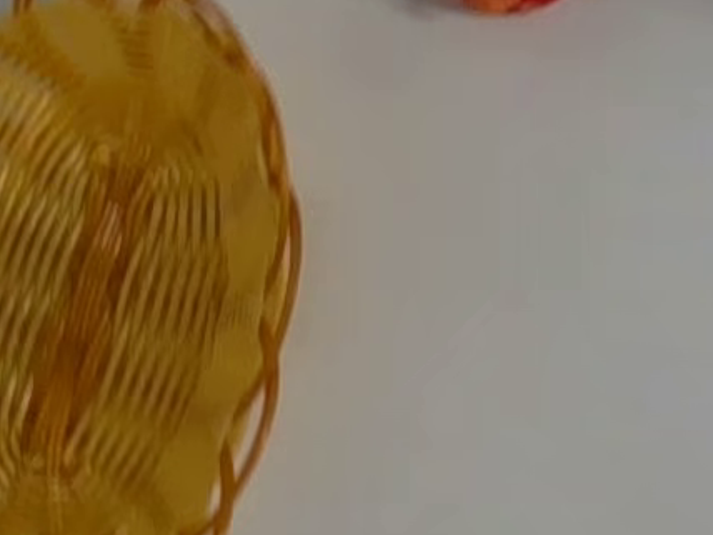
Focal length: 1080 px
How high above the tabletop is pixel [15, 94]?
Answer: 3.3 cm
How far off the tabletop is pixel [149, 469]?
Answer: 2.8 cm
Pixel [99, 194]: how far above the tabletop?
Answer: 1.7 cm
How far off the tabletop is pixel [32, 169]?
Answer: 2.4 cm
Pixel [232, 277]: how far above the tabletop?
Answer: 2.5 cm
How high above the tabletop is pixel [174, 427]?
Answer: 2.7 cm
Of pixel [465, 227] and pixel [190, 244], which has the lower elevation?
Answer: pixel [465, 227]
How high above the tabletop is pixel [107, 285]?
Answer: 1.7 cm
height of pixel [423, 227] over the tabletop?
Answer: 0.0 cm
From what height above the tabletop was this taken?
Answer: 28.8 cm
